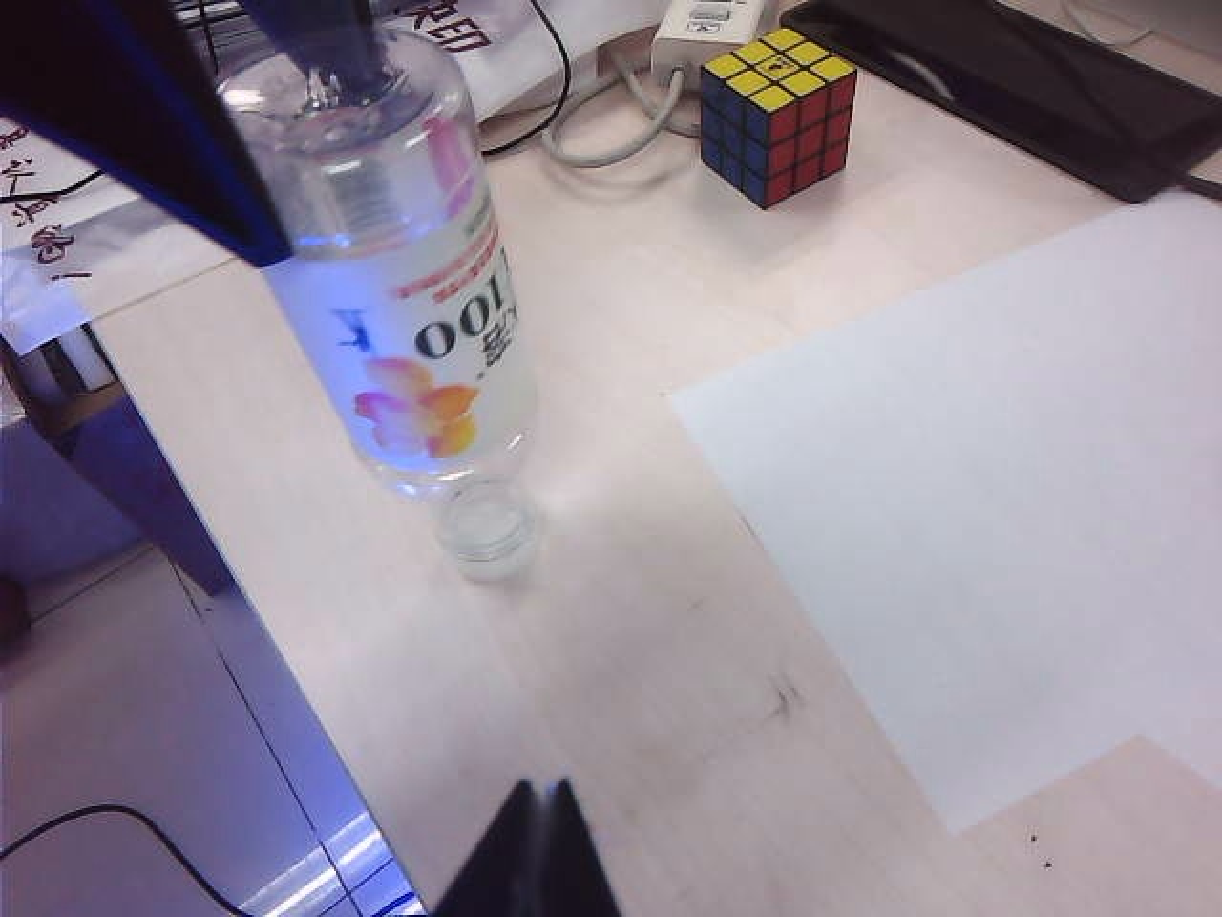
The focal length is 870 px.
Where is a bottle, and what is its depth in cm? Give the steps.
Position in the image: (392, 287)
Endpoints: (297, 333), (510, 280)
Size in pixels = sqrt((510 - 297)**2 + (333 - 280)**2) = 219 px
True size ~ 5.7 cm
Distance = focal length * true size / size in pixels = 870 * 5.7 / 219 = 22.6 cm
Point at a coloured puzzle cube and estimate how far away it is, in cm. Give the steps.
Position in the image: (774, 96)
Endpoints: (701, 118), (850, 118)
Size in pixels = 850 - 701 = 149 px
True size ~ 7.8 cm
Distance = focal length * true size / size in pixels = 870 * 7.8 / 149 = 45.5 cm
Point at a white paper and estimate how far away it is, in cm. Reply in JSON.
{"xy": [974, 472], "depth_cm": 36.0}
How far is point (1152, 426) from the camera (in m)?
0.365
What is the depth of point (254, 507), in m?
0.382
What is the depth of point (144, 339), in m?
0.452
